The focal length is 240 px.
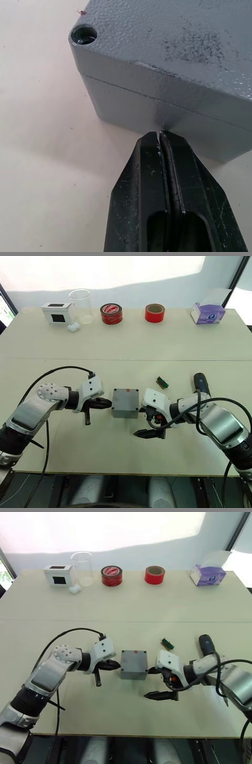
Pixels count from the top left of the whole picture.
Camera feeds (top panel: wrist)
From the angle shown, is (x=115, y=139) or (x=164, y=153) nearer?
(x=164, y=153)

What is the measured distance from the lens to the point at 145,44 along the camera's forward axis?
0.224ft

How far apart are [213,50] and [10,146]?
11.3cm

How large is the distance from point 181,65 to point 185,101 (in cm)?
1.3

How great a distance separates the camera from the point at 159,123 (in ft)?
0.305

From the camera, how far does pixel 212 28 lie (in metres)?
0.071

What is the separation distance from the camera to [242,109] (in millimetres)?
68

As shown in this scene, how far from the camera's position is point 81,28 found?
7.0cm

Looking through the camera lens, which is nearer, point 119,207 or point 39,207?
point 119,207

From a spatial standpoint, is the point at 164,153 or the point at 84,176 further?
the point at 84,176

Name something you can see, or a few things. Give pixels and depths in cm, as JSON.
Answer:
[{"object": "box", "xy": [207, 67], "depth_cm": 6.6}]

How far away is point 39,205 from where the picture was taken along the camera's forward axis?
0.117 meters

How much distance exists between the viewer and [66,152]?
0.415 ft

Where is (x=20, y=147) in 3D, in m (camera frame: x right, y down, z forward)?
(-0.057, 0.011, 0.130)

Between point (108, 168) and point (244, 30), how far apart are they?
86 millimetres

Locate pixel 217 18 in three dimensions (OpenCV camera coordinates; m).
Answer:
(0.029, -0.034, 0.072)

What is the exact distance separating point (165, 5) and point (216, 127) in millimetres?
45

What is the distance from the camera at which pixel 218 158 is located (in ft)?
0.351
